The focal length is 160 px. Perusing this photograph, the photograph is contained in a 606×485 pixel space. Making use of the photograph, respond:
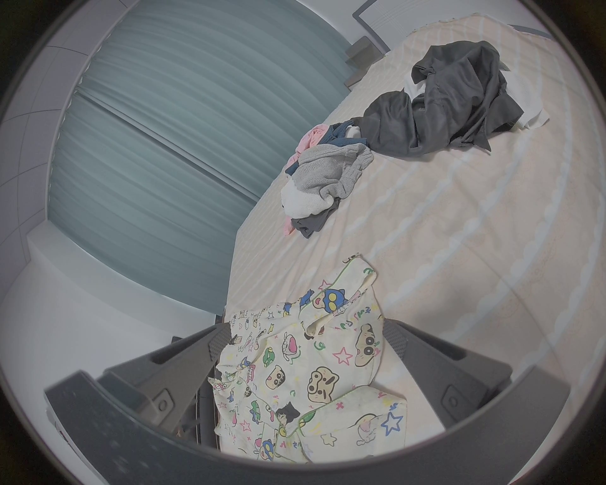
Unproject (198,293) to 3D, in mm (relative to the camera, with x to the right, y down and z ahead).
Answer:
(-1288, 621, 1751)

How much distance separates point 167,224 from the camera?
1269mm

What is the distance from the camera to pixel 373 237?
25.6cm

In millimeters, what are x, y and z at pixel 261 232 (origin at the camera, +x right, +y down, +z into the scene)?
(-188, -47, 738)

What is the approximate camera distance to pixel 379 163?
325mm

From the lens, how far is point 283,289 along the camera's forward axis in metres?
0.39

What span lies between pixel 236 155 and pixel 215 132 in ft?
0.82

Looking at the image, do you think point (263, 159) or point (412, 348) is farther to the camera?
point (263, 159)

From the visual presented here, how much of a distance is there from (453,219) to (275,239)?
0.50 m

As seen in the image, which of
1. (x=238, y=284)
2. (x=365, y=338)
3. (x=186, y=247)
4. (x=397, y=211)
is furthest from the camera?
(x=186, y=247)

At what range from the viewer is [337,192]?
36.7 centimetres

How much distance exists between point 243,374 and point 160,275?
183.6cm

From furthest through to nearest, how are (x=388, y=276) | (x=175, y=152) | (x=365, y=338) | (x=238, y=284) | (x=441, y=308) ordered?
(x=175, y=152) → (x=238, y=284) → (x=388, y=276) → (x=365, y=338) → (x=441, y=308)

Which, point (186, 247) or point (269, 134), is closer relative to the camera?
point (269, 134)

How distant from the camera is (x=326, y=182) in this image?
0.36 metres

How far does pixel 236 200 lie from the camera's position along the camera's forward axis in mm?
1365

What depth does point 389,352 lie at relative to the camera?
15.5cm

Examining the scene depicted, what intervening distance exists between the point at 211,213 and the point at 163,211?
473mm

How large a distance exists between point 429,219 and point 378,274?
0.351 feet

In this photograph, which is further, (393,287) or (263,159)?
(263,159)

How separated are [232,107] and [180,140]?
0.48 meters

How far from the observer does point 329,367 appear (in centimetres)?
19.9

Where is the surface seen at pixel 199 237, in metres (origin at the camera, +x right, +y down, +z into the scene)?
(-1.014, -0.058, 1.444)
